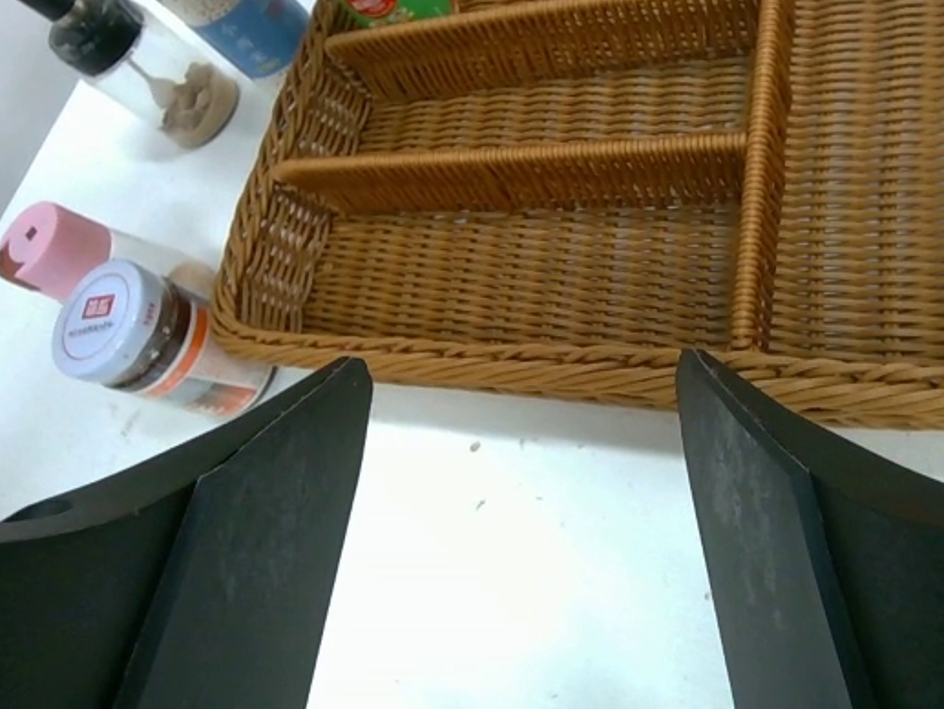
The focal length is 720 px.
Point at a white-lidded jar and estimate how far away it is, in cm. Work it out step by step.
Pixel: (134, 335)
Edge pixels: (148, 396), (184, 289)
Size in pixels = sqrt((184 - 148)**2 + (396 - 289)**2) = 113 px
Real size ~ 5.6 cm
Depth = focal length * real size / size in pixels = 720 * 5.6 / 113 = 35.7 cm
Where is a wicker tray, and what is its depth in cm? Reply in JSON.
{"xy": [913, 269], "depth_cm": 28.5}
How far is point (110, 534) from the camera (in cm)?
6.3
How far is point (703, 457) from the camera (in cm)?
12.6
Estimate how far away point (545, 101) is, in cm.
40.2
